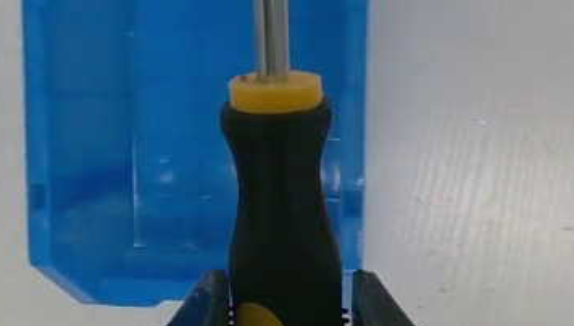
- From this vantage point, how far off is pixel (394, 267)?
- Pixel (394, 267) sits about 40.9 cm away.
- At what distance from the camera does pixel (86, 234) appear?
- About 35.4 cm from the camera.
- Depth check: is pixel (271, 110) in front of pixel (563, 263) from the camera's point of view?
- yes
